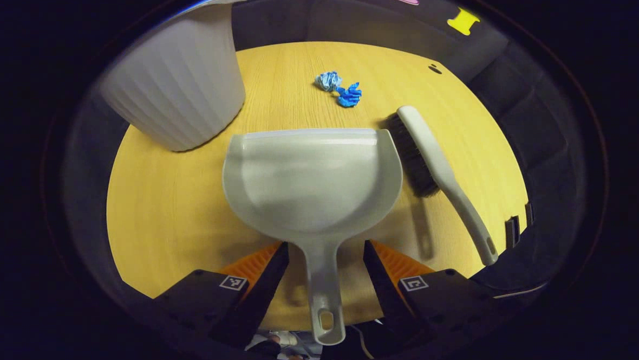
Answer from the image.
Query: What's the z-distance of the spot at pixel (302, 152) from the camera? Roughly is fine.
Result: Approximately 0.21 metres.
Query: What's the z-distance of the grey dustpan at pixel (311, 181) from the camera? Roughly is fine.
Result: Approximately 0.21 metres.
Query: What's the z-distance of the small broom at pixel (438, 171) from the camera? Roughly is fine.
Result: Approximately 0.16 metres.
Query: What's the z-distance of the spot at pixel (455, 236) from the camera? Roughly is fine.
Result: Approximately 0.19 metres.
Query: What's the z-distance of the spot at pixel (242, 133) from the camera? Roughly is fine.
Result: Approximately 0.24 metres.
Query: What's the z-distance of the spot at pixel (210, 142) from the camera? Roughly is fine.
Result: Approximately 0.23 metres.
